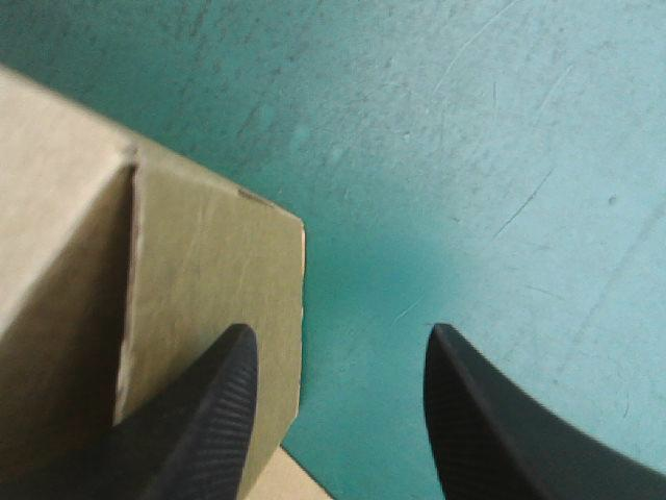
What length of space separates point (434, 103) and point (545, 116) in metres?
0.053

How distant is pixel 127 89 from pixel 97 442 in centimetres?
23.7

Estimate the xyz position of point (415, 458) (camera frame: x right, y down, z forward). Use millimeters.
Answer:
(43, 119, 265)

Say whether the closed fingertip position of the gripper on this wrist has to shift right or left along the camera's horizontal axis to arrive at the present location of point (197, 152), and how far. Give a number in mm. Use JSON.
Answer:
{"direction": "left", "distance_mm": 72}

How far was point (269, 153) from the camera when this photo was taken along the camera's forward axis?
266 mm

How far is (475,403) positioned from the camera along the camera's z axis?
8.5 centimetres

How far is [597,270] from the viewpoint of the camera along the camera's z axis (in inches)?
9.87

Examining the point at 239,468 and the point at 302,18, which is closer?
the point at 239,468

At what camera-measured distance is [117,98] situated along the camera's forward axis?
274mm

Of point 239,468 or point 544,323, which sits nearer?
point 239,468

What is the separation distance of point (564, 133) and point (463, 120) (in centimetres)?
4.8

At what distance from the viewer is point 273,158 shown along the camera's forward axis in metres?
0.266

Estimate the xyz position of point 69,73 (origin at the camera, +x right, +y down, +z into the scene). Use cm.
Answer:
(-14.0, -8.1, 27.6)

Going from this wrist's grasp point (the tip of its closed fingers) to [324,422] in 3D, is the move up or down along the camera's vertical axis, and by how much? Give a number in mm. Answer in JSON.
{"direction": "down", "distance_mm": 70}

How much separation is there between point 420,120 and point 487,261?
7.8 centimetres

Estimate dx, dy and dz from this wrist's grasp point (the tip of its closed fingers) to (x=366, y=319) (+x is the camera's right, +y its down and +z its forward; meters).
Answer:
(0.017, 0.016, 0.142)

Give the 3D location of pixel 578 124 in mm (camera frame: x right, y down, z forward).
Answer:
(118, -49, 249)

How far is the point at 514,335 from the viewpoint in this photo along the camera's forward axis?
257 millimetres

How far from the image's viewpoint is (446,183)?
25.7 centimetres

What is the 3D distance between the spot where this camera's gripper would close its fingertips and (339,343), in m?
0.147

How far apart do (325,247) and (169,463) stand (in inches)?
7.88

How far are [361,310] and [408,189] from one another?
6.7 centimetres

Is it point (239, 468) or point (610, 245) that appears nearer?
point (239, 468)

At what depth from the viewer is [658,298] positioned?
0.813ft

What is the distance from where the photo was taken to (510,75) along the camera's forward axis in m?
0.252
